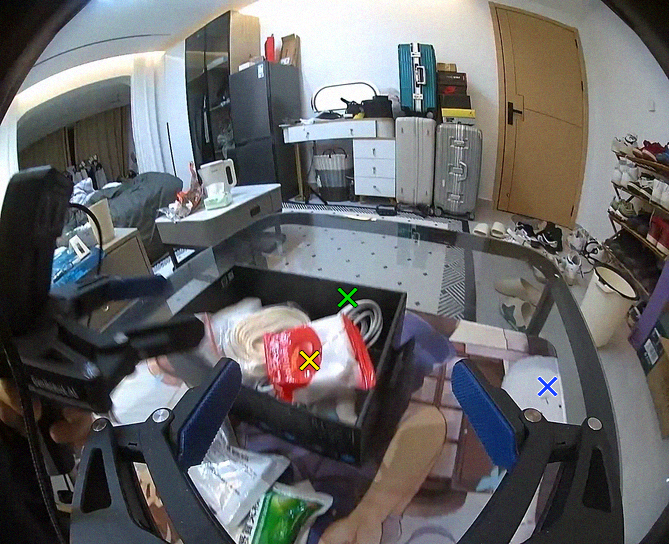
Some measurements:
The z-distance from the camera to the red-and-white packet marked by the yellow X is 14.6 centimetres.
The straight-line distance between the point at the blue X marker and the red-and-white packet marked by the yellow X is 23.3 centimetres.
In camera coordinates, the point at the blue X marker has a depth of 18.5 centimetres.
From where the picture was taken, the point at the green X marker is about 22.0 centimetres away.
